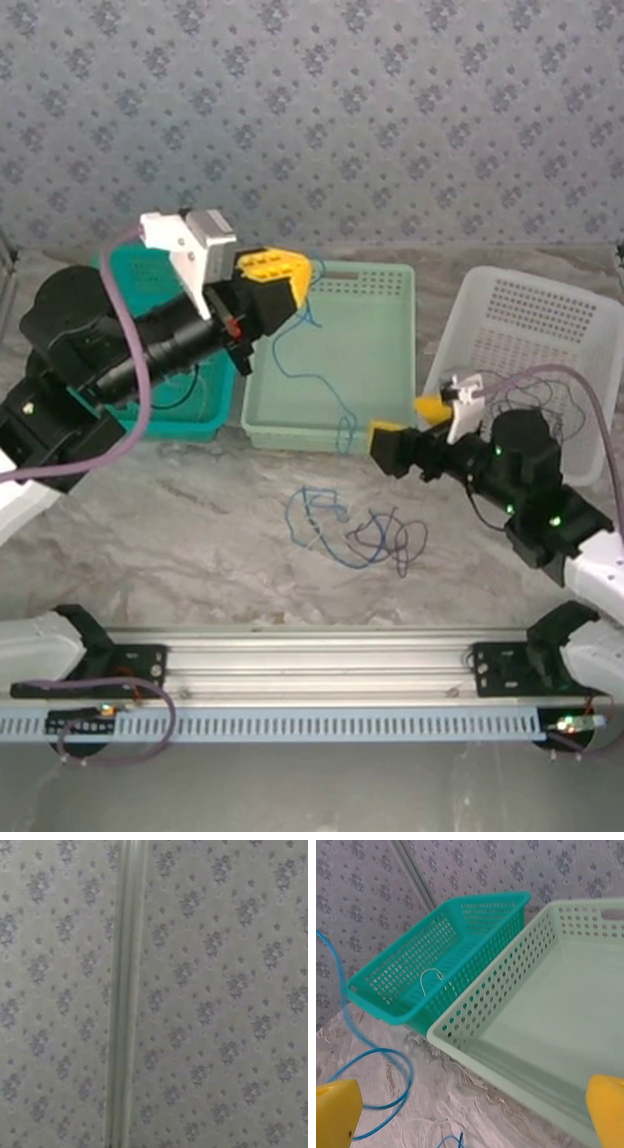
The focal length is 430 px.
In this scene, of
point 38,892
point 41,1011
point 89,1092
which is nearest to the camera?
point 38,892

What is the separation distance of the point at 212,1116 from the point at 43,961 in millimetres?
432

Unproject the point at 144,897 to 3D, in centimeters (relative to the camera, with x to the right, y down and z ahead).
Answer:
(-1.7, -18.5, 86.0)

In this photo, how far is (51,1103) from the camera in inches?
32.36

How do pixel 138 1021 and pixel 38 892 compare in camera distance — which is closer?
pixel 38 892

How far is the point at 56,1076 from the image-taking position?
0.82 meters

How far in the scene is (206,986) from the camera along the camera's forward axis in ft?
2.65

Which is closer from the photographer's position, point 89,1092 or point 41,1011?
point 41,1011

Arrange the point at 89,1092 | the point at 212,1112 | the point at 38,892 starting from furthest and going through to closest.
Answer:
the point at 89,1092
the point at 212,1112
the point at 38,892

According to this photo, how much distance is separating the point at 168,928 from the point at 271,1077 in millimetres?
341

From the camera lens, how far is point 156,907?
2.776ft

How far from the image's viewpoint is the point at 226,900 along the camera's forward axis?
75.9 cm

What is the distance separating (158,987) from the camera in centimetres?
87.1

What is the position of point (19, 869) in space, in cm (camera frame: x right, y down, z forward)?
(-19.7, -18.3, 68.0)

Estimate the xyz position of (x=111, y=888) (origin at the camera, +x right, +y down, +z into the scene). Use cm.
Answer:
(-7.8, -19.6, 84.6)

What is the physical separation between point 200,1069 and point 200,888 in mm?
342

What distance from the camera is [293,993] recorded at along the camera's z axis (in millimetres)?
709

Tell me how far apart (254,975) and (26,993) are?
1.259ft

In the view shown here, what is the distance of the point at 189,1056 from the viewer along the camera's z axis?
2.798 feet

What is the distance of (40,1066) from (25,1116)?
94 mm

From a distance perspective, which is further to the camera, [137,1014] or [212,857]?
[137,1014]

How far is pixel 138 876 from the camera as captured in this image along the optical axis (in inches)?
33.38

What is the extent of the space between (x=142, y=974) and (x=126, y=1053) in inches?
6.85
